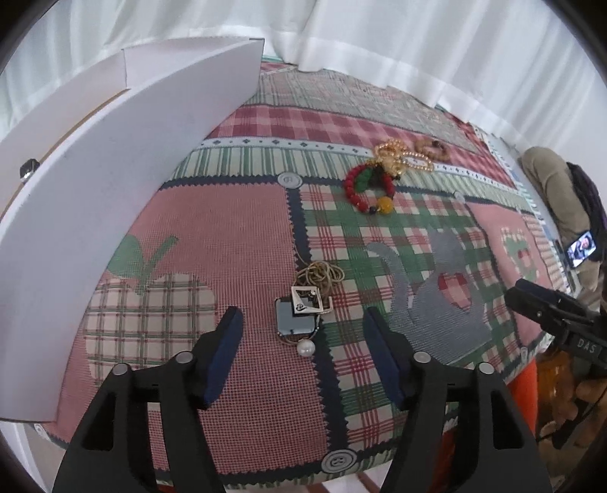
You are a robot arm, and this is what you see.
<question>Find which of the point at <167, 166> and the point at <301, 388> lies farther from the camera.</question>
<answer>point at <167, 166></answer>
<question>the point at <240, 181> or the point at <265, 301> nearer to camera</question>
<answer>point at <265, 301></answer>
<question>How far off is the point at <384, 369> from the point at <240, 181> (centimeters)?</question>
<answer>18.5</answer>
<question>Quick one: the point at <406, 251> or the point at <384, 369>, which is farther out from the camera?</question>
<answer>point at <406, 251></answer>
<question>What distance is the point at <150, 217> from the camera at (centimeters)?</question>
<answer>16.3</answer>
